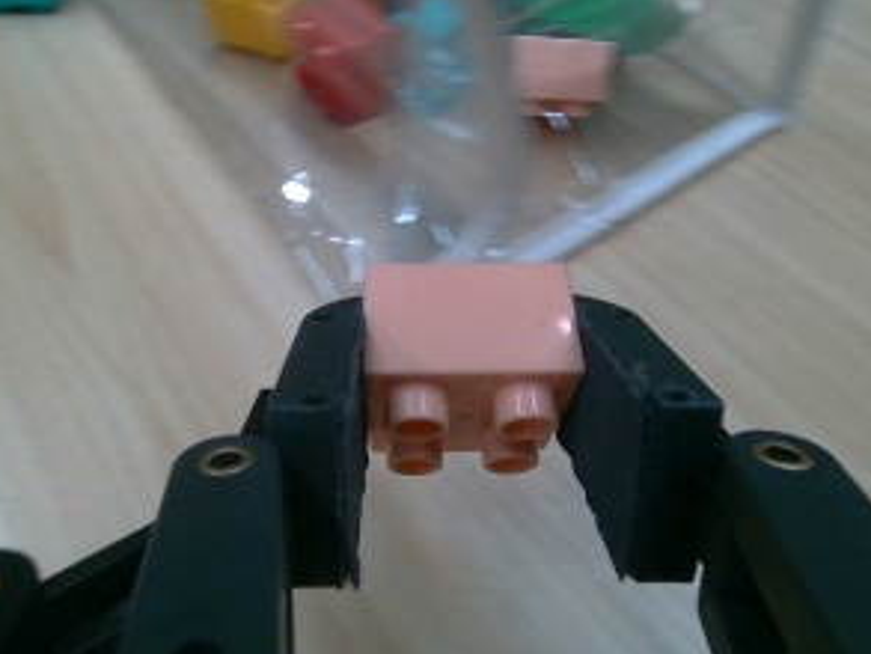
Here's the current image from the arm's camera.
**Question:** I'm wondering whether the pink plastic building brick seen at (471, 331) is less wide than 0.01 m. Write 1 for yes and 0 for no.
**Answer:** 0

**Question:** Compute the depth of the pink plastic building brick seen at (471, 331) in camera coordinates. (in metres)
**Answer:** roughly 0.082 m

